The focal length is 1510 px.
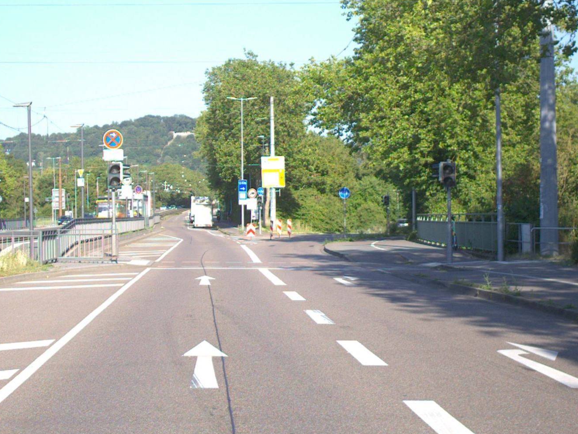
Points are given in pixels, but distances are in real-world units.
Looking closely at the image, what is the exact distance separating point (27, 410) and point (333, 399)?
2.56 meters

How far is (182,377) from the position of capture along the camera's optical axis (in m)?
13.9

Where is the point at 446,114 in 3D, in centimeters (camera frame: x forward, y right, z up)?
(7161, 743, 483)

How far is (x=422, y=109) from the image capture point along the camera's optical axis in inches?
3016

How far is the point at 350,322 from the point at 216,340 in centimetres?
348

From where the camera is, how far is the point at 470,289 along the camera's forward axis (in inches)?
1158

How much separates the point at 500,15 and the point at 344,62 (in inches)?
1948

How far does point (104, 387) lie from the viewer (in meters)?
13.1

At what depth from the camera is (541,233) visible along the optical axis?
1762 inches

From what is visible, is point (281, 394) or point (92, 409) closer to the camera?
point (92, 409)

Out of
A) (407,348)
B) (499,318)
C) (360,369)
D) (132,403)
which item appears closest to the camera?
(132,403)

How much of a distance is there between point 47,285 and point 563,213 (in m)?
18.5

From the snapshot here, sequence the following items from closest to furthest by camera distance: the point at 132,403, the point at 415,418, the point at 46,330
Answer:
the point at 415,418 → the point at 132,403 → the point at 46,330

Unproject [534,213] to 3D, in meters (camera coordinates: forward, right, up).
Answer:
(47.10, 7.61, 0.11)

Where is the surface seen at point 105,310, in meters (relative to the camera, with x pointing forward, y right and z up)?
(22.60, -2.76, -1.40)

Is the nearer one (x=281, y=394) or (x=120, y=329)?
(x=281, y=394)

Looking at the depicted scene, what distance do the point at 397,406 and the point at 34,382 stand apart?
3466 millimetres

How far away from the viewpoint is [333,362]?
1535 centimetres

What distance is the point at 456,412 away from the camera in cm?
1157

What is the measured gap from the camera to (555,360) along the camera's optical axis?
1576 centimetres

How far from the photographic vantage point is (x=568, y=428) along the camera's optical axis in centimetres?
1083

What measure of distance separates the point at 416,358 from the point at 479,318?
6063mm

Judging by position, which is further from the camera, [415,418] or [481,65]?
[481,65]
